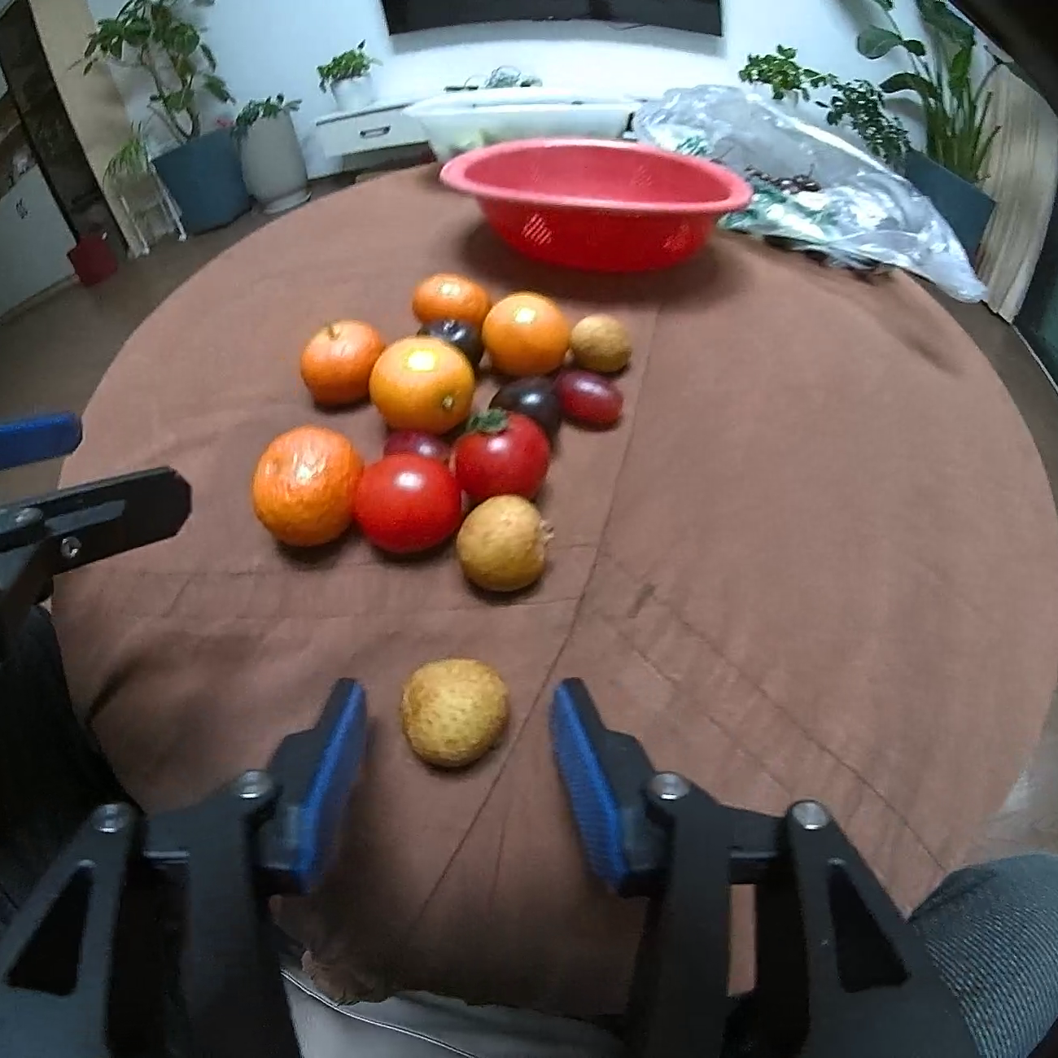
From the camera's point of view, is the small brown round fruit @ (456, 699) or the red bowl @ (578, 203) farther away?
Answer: That's the red bowl.
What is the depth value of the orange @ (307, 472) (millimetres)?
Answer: The camera is 155 millimetres from the orange @ (307, 472).
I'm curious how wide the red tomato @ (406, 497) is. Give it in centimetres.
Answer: About 3.5 centimetres, judging by the image.
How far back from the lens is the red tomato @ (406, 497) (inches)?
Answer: Somewhere near 6.0 inches.
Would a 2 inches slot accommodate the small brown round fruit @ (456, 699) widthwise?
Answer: yes
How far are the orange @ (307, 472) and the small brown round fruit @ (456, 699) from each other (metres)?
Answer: ~0.087 metres
